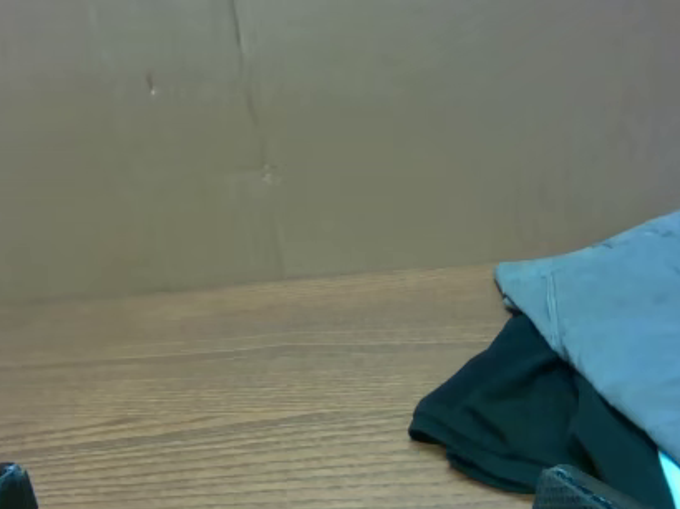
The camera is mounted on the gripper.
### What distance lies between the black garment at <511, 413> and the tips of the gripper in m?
0.300 m

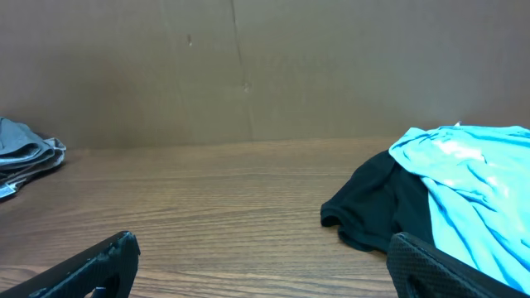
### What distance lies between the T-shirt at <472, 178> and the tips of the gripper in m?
0.406 m

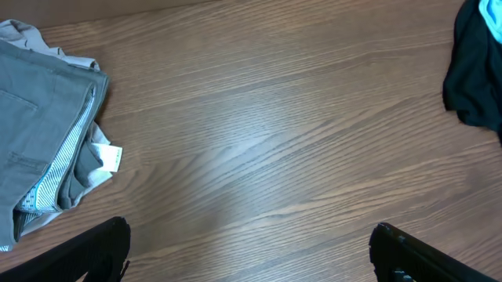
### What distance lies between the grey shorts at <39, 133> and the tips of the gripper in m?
0.331 m

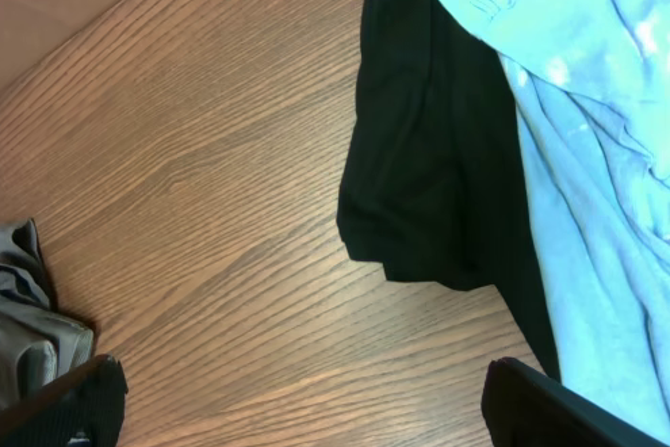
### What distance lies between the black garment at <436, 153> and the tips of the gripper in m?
0.254 m

